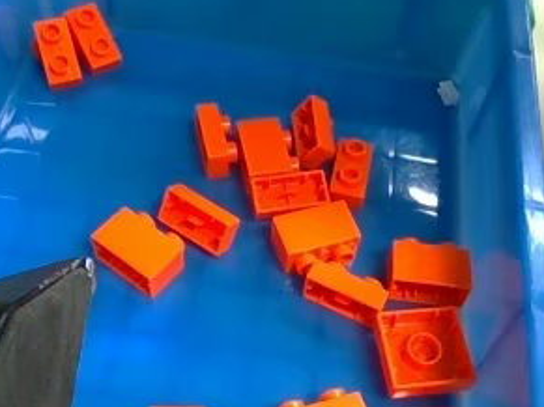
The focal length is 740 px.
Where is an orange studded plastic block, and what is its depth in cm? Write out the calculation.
Pixel: (419, 342)
Opposite edges: (421, 308), (431, 395)
Span in the image = sqrt((431 - 421)^2 + (395 - 308)^2) = 88 px
True span ≈ 3.1 cm
Depth = focal length * true span / span in the image = 740 * 3.1 / 88 = 26.1 cm
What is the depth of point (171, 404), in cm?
24.3
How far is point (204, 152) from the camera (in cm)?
29.8
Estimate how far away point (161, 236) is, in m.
0.268
